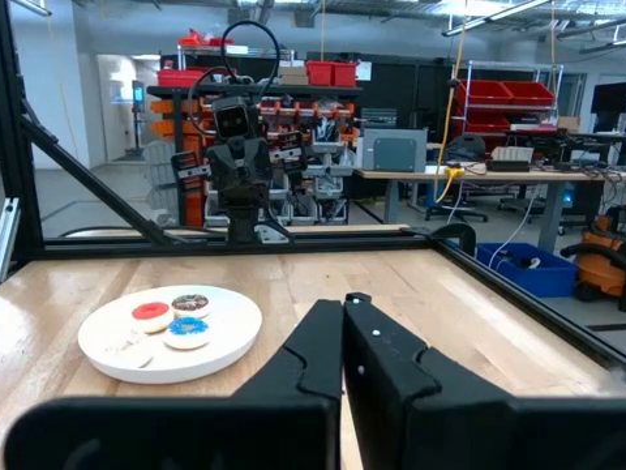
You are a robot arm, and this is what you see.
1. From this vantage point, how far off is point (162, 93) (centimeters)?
~251.3 cm
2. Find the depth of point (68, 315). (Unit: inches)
~20.5 in
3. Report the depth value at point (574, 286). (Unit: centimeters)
~252.8 cm
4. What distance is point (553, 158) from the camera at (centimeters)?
~314.2 cm
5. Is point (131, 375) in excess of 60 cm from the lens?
no
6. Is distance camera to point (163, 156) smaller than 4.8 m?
yes
